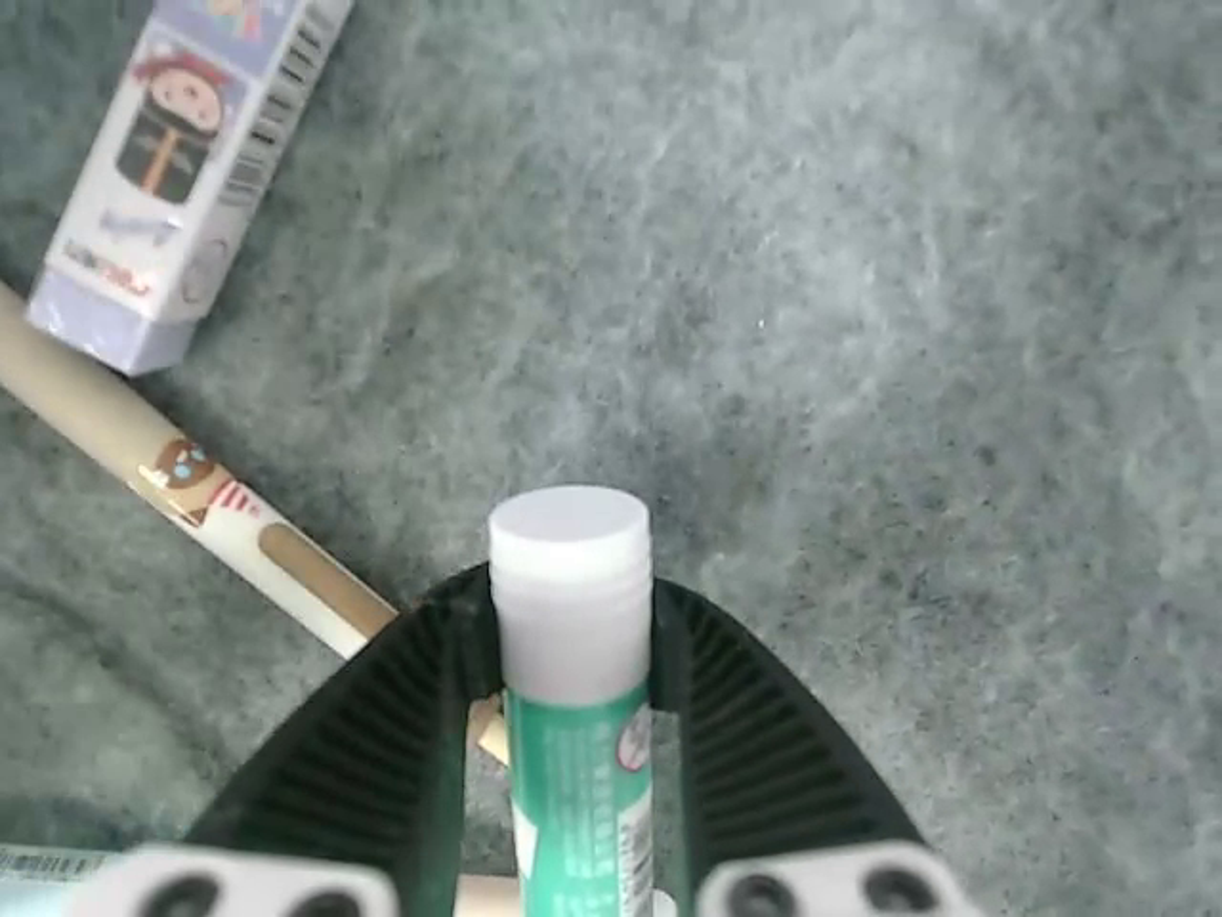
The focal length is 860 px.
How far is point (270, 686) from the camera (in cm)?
14.6
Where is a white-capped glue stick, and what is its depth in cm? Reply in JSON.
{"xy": [571, 562], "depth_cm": 10.9}
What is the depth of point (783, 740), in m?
0.10
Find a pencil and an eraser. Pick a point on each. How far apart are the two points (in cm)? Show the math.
Pencil: at (210, 507), depth ≈ 13.0 cm
Eraser: at (182, 182), depth ≈ 11.4 cm
Gap across the image ≈ 4.4 cm
Depth gap = 13.0 − 11.4 = 1.6 cm
Straight-line distance = √(gap across the image² + depth gap²) = √(4.4² + 1.6²) = 4.7 cm
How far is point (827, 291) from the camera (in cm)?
13.6
